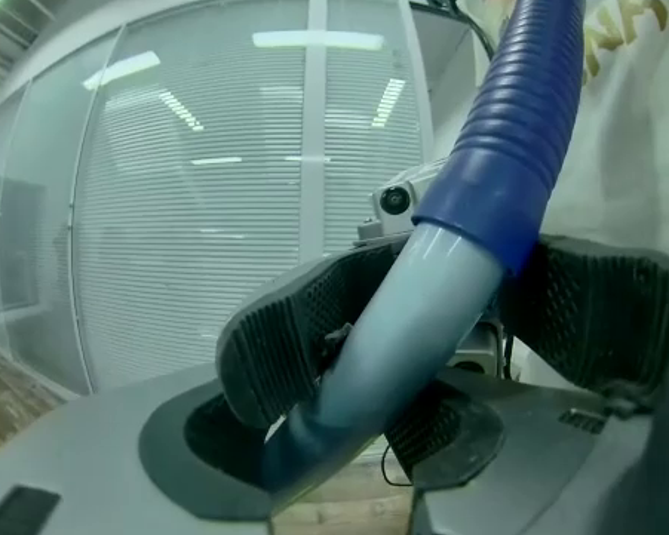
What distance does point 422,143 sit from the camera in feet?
2.643

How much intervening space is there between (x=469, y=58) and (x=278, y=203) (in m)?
3.156

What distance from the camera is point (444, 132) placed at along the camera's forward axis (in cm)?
282.5

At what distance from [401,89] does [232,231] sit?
93.2cm

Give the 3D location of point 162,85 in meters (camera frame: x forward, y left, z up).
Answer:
(0.677, 0.810, 0.849)

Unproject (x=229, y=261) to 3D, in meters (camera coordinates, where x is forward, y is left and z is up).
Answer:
(0.802, 0.402, 0.018)

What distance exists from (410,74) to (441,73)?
9.495ft

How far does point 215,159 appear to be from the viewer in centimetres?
75.1

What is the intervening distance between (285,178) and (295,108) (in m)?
0.302

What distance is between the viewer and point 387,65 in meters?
0.757

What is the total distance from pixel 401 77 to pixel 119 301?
1.639 metres

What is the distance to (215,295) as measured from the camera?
81.1 centimetres

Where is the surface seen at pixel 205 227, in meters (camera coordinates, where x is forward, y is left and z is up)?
(0.779, 0.501, 0.149)

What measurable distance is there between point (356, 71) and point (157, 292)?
1.281 meters

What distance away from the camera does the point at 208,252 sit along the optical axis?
2.595ft

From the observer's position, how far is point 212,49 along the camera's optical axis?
679 millimetres

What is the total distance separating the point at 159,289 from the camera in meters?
0.790

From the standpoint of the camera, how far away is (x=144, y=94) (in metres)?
0.672
